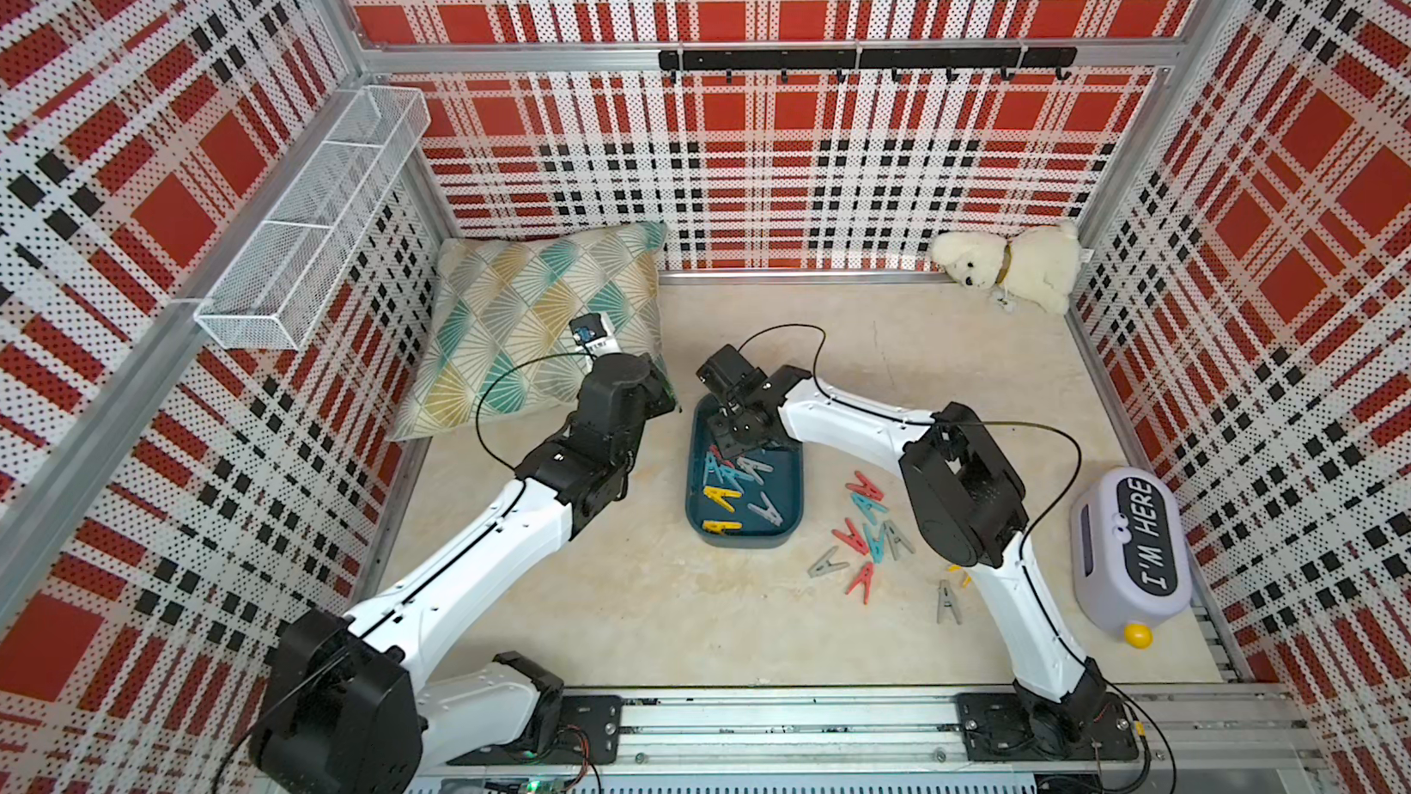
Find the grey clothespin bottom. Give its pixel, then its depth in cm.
(945, 596), 84.8 cm
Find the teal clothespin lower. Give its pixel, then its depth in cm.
(878, 547), 89.3 cm
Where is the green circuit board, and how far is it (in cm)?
(534, 791), 70.6 cm
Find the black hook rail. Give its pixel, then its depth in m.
(837, 61), 0.910 m
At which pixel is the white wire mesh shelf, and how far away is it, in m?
(275, 290), 0.704 m
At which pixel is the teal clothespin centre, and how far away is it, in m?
(867, 508), 0.930 m
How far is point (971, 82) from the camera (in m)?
0.98
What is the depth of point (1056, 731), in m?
0.65
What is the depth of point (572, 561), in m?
0.89
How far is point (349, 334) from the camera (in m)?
0.91
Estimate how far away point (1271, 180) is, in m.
0.80
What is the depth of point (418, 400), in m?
0.92
